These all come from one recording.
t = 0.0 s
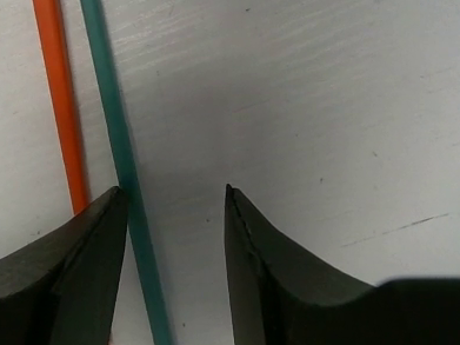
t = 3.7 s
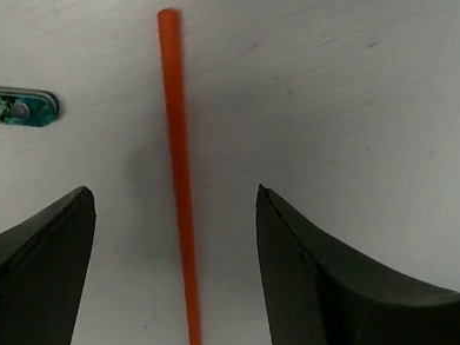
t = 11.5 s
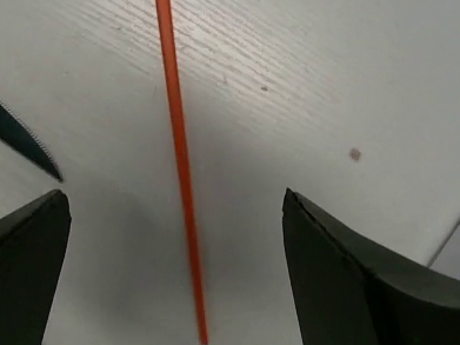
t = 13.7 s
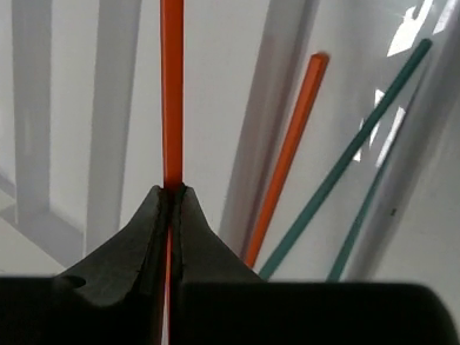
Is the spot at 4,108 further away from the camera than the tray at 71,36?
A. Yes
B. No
A. Yes
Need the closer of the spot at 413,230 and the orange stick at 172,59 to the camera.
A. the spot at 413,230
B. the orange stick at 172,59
B. the orange stick at 172,59
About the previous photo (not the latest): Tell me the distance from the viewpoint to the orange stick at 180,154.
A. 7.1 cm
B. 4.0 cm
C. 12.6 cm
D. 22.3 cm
D. 22.3 cm
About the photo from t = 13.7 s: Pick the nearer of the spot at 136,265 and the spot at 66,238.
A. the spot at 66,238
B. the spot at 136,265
B. the spot at 136,265
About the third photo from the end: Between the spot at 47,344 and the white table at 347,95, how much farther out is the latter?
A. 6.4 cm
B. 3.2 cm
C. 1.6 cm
A. 6.4 cm
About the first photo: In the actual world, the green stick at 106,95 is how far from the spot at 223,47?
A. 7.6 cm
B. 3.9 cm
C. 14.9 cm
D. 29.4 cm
B. 3.9 cm
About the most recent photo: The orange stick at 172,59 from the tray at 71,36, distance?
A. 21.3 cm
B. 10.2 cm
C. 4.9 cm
A. 21.3 cm
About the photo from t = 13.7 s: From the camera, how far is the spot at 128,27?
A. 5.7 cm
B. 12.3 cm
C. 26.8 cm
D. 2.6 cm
C. 26.8 cm
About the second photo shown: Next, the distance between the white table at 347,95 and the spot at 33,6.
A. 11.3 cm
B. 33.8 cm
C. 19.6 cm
A. 11.3 cm
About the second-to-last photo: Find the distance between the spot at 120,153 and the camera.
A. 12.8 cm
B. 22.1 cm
B. 22.1 cm
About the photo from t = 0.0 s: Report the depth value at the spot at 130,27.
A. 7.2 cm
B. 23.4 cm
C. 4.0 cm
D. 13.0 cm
D. 13.0 cm
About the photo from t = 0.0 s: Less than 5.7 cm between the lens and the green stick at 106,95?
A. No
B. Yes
A. No
